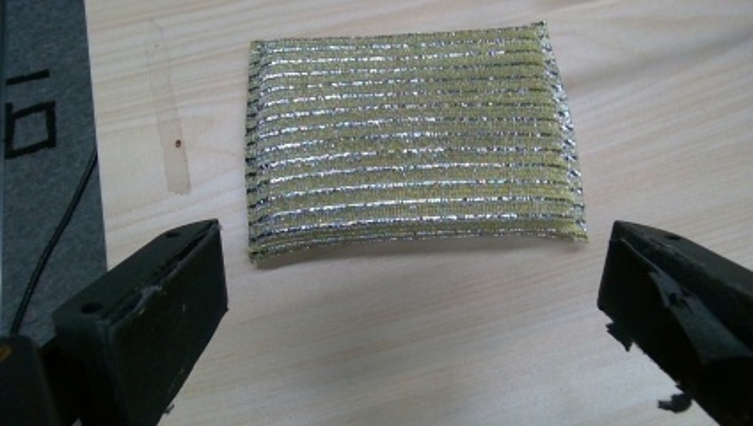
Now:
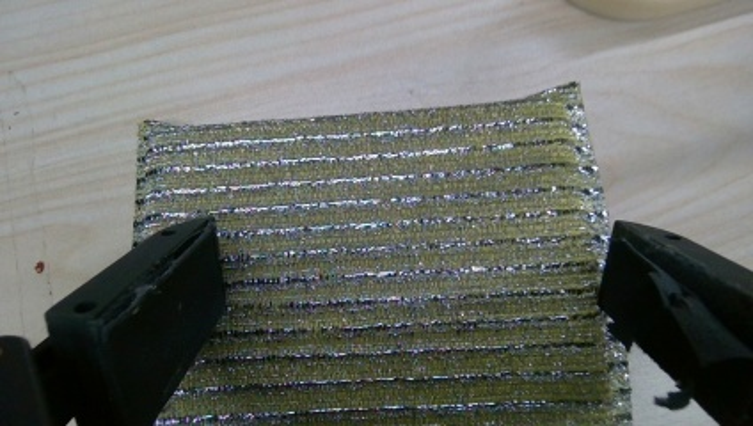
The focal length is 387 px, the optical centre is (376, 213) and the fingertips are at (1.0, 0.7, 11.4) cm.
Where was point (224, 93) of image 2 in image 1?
[306, 32]
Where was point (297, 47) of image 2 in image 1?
[356, 3]
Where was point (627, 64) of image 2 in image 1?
[577, 15]
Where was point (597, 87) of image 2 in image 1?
[558, 30]
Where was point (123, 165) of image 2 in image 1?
[235, 78]
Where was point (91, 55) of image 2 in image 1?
[208, 8]
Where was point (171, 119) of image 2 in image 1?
[274, 40]
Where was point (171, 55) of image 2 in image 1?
[266, 8]
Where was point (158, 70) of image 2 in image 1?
[258, 17]
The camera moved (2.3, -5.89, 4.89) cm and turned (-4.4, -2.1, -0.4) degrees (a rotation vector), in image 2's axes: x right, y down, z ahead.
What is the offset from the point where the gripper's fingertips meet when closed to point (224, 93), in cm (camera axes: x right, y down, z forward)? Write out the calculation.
In image 1: (306, 32)
Lens distortion: small
With the camera's turn undone = (306, 32) rotated by (4.4, 2.1, 0.4) degrees = (319, -5)
Disparity in y = -5 - 93 = -98 px
Pixels from centre = -5 - 213 = -218 px
Depth = (focal length * move down - pixels from centre * move ahead) / disparity = (387 * (-5.89) - (-218) * 4.89) / (-98) = (-2279.43 - (-1066.02)) / (-98) = -1213.41 / (-98) = 12.4 cm
Right of the camera = (x - centre x) * depth / focal length = (224 - 376) * 12.4 / 387 = -4.9 cm
Down from the camera = (y - centre y) * depth / focal length = (93 - 213) * 12.4 / 387 = -3.8 cm
From the fingertips = (right, down, depth) - fingertips = (-4.9, -3.8, 12.4) - (1.0, 0.7, 11.4) = (-5.9, -4.5, 1.0) cm
Between the fingers? no
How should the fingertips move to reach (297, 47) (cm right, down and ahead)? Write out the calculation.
In image 1: (356, 3)
Lens distortion: small
With the camera's turn undone = (356, 3) rotated by (4.4, 2.1, 0.4) degrees = (371, -37)
Disparity in y = -37 - 47 = -84 px
Pixels from centre = -37 - 213 = -250 px
Depth = (focal length * move down - pixels from centre * move ahead) / disparity = (387 * (-5.89) - (-250) * 4.89) / (-84) = (-2279.43 - (-1222.5)) / (-84) = -1056.93 / (-84) = 12.6 cm
Right of the camera = (x - centre x) * depth / focal length = (297 - 376) * 12.6 / 387 = -2.6 cm
Down from the camera = (y - centre y) * depth / focal length = (47 - 213) * 12.6 / 387 = -5.4 cm
From the fingertips = (right, down, depth) - fingertips = (-2.6, -5.4, 12.6) - (1.0, 0.7, 11.4) = (-3.6, -6.1, 1.2) cm
Between the fingers? no
